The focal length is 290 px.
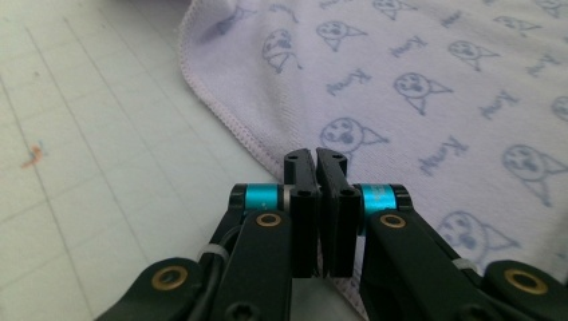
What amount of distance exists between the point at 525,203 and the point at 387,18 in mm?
141

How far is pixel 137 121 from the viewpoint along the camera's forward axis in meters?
0.133

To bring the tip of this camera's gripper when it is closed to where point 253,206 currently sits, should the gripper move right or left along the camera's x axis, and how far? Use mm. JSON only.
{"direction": "left", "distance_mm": 18}

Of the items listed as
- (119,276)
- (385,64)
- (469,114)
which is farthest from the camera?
(385,64)

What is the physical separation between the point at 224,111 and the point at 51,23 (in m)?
0.127

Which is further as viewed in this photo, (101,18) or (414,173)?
(101,18)

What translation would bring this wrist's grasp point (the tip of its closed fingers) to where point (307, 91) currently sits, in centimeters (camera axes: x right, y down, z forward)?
(0.2, -4.3, 3.6)

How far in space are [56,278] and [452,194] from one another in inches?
5.47

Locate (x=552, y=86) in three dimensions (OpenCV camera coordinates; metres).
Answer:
(0.156, -0.043, 0.168)

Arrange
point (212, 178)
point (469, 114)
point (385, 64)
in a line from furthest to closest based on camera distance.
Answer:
point (385, 64), point (469, 114), point (212, 178)

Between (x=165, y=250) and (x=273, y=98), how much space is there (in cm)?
8.4

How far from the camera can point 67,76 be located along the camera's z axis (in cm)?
14.6

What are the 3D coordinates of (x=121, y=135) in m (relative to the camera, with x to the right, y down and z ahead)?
(-0.072, -0.011, 0.127)

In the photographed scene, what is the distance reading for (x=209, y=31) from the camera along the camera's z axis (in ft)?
0.549

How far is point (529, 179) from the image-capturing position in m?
0.130

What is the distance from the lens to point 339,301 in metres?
0.092

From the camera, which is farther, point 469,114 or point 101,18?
point 101,18

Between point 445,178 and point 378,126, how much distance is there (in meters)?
0.036

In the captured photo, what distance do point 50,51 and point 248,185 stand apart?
0.498 feet

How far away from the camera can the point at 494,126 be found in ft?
0.484

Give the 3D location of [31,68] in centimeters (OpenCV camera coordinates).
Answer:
(-12.9, -4.7, 14.7)

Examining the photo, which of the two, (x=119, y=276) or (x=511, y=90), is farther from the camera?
(x=511, y=90)

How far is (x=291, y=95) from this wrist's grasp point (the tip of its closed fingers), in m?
0.048

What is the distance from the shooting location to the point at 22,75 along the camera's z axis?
0.144 meters

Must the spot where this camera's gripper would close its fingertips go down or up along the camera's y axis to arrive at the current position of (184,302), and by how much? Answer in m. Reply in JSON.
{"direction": "down", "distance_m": 0.017}

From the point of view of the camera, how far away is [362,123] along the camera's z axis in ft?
0.436

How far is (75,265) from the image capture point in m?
0.096
